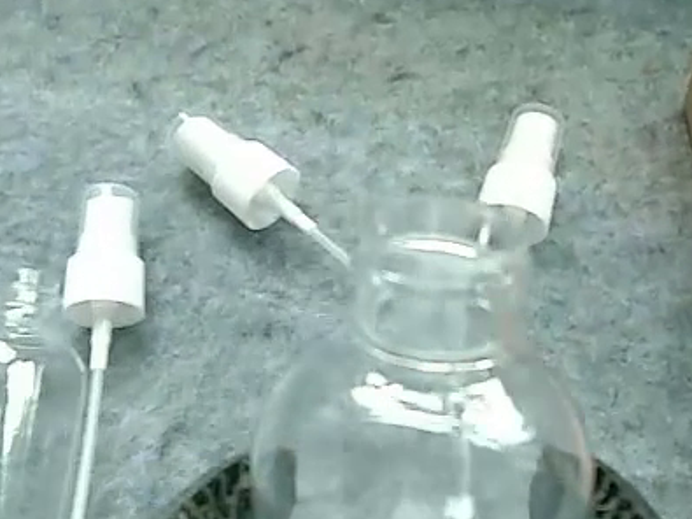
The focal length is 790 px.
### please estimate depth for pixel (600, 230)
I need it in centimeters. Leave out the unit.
24.2

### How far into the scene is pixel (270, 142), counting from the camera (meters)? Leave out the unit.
0.271

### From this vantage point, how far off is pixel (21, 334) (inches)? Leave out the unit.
9.7

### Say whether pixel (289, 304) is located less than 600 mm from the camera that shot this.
Yes.

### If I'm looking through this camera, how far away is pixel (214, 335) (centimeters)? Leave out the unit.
24.1

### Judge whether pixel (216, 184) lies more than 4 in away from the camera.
Yes.

